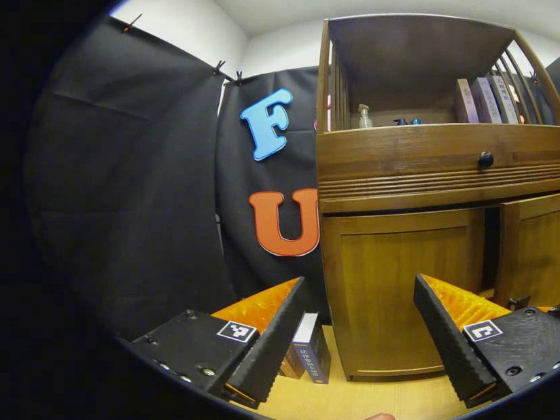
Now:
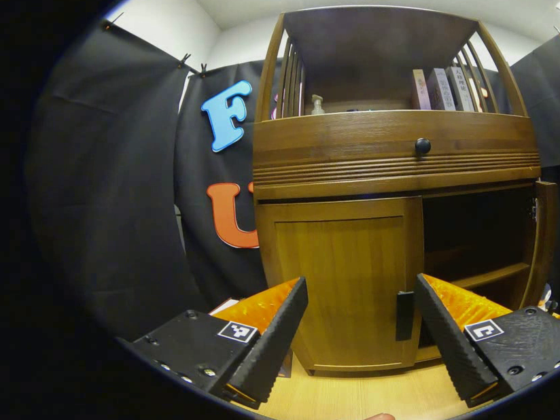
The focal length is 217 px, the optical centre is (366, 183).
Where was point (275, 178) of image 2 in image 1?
[343, 191]
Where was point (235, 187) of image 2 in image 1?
[278, 196]
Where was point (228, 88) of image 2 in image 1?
[267, 96]
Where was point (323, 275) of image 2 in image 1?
[386, 285]
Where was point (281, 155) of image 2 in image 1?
[348, 167]
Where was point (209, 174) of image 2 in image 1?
[251, 182]
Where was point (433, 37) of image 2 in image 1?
[472, 45]
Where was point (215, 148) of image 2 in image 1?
[256, 156]
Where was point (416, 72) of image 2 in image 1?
[460, 81]
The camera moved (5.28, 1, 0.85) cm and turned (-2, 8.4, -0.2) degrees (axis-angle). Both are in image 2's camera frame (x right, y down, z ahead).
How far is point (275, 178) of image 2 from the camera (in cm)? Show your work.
Match in image 1: (343, 191)
Lens distortion: too large to triangulate
Estimated depth ≈ 29.7 cm
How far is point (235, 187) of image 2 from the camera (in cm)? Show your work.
Match in image 1: (278, 196)
Lens distortion: too large to triangulate
Estimated depth ≈ 68.6 cm
